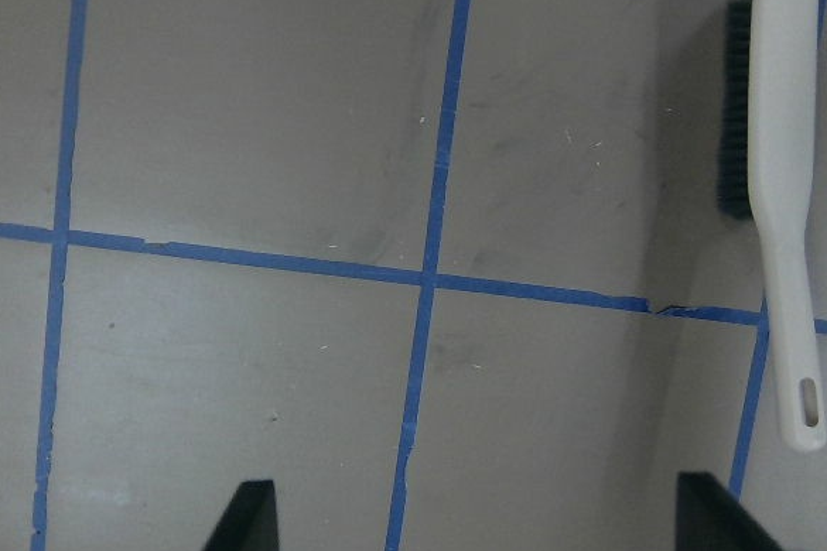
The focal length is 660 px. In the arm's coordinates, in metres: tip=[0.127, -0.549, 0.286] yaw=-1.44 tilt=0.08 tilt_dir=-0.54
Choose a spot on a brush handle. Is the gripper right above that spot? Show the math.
Brush handle: pixel (785, 6)
Going straight down, the gripper lands at: (423, 322)
Gap right in the image ≈ 0.213 m
Gap up in the image ≈ 0.192 m
Image right, in the arm's axes = (cos(yaw), sin(yaw)) = (cos(-1.44), sin(-1.44)) = (0.130, -0.991)
Image up, in the arm's axes = (-sin(yaw), cos(yaw)) = (0.991, 0.130)
Move = gap right × image right + gap up × image up = 0.213 × (0.130, -0.991) + 0.192 × (0.991, 0.130) = (0.218, -0.186) m
Goal = tip + move = (0.127, -0.549) + (0.218, -0.186) = (0.345, -0.735) m
Distance to move = √(0.218² + (-0.186)²) = 0.287 m
Lined up (within 0.02 m)? 0.287 ≥ 0.02, so no
